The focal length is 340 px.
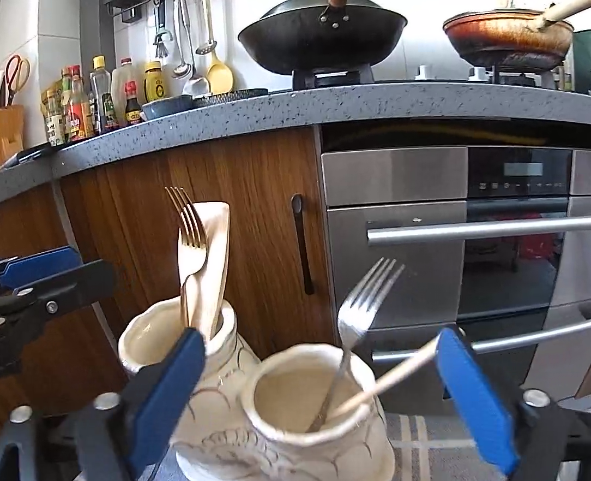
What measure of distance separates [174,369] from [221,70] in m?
0.98

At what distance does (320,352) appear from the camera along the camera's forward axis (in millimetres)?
217

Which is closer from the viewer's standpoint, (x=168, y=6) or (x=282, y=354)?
(x=282, y=354)

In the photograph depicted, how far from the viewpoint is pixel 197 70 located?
0.90 m

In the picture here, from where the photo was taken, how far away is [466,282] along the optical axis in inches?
18.69

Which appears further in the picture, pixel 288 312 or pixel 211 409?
pixel 288 312

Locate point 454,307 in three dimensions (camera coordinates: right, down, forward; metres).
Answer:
(0.257, 0.109, 0.493)

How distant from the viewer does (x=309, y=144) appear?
42.7cm

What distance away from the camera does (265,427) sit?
16.4cm

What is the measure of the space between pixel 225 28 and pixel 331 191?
757mm

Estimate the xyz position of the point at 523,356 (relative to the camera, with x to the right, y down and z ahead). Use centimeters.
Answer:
(44.0, 22.8, 51.5)

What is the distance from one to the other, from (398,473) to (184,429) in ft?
0.57

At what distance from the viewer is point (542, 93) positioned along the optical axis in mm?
323

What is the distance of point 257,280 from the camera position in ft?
1.69

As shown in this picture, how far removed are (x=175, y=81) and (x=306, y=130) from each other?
713 mm

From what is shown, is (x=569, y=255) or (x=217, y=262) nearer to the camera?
(x=217, y=262)

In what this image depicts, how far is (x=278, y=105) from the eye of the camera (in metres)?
0.39
